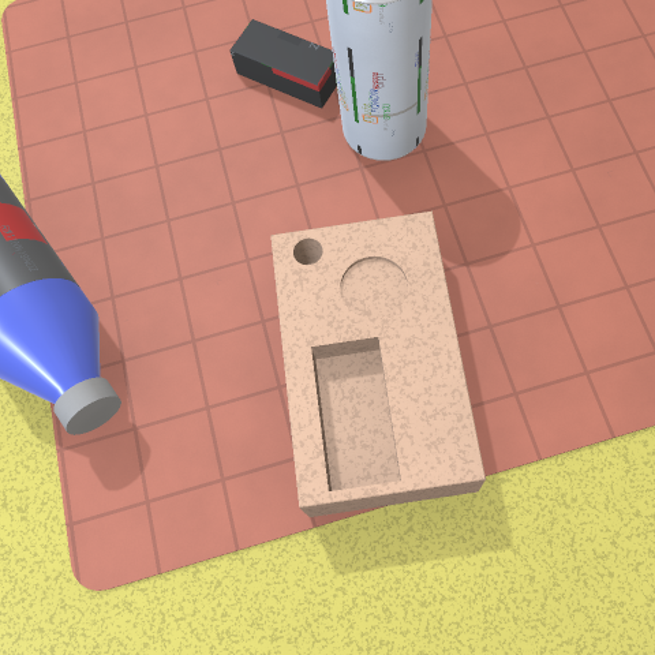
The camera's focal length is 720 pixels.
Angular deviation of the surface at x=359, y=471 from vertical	90°
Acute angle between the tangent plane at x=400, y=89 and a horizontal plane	90°
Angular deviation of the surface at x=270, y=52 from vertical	90°
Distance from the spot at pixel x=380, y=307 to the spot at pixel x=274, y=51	20 cm
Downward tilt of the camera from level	68°
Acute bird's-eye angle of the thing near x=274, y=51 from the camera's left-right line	29°
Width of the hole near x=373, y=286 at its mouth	4 cm
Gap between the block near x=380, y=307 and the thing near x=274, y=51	11 cm
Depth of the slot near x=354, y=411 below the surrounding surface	2 cm
